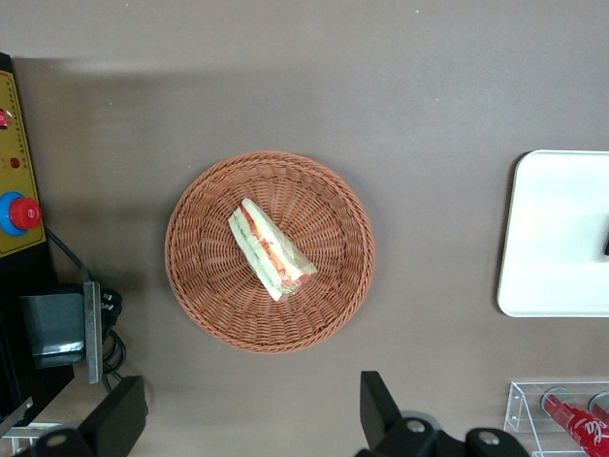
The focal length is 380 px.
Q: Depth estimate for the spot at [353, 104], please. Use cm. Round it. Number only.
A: 54
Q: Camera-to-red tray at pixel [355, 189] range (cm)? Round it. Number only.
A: Not in frame.
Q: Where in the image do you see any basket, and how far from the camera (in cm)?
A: [197, 287], 55 centimeters
